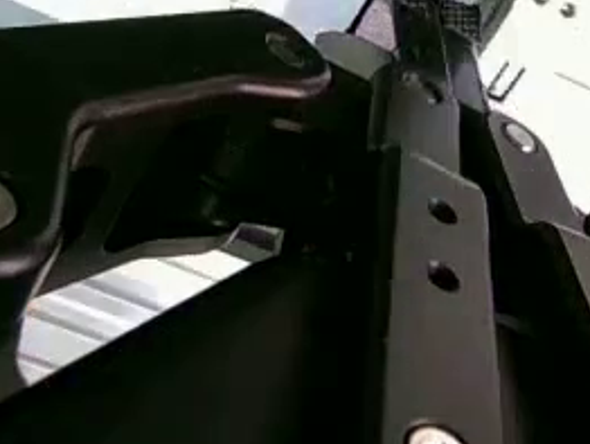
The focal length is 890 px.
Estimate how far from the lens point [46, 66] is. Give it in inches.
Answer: About 3.5 inches.
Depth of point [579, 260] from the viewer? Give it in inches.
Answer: About 3.8 inches.
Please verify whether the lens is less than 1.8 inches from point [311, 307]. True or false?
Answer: False.
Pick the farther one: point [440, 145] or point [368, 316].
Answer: Point [440, 145].
